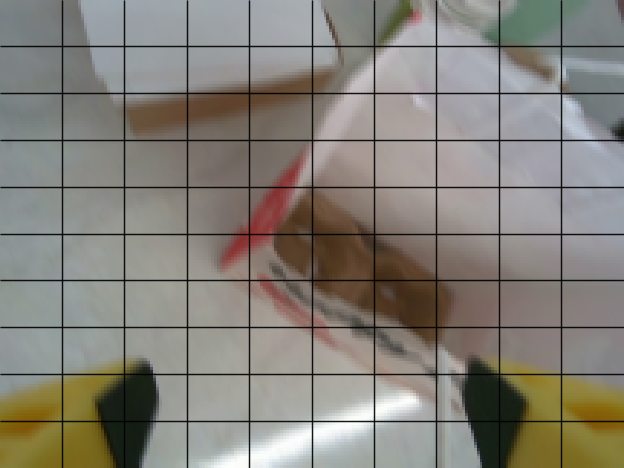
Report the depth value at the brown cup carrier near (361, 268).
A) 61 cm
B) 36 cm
B
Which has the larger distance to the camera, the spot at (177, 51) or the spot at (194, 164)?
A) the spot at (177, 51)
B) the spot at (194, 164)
B
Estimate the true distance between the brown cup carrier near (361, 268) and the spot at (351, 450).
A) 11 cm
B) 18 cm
B
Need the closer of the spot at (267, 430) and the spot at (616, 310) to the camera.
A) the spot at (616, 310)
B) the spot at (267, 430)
A
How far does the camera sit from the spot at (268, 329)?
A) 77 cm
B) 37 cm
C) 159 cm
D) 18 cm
B
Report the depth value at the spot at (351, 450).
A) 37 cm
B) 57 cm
A
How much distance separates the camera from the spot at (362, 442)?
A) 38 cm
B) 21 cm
A
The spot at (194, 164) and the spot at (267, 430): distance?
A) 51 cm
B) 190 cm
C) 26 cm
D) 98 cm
C
